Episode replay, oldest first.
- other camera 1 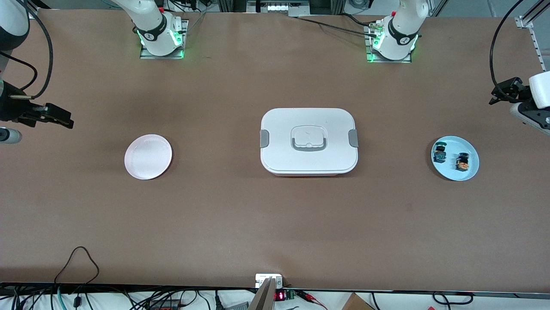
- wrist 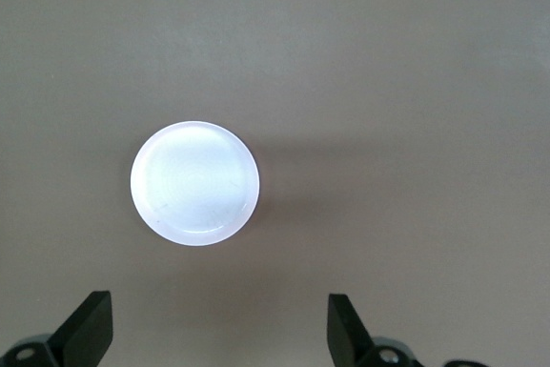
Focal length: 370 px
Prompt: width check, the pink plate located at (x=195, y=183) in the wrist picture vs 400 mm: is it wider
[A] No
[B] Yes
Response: A

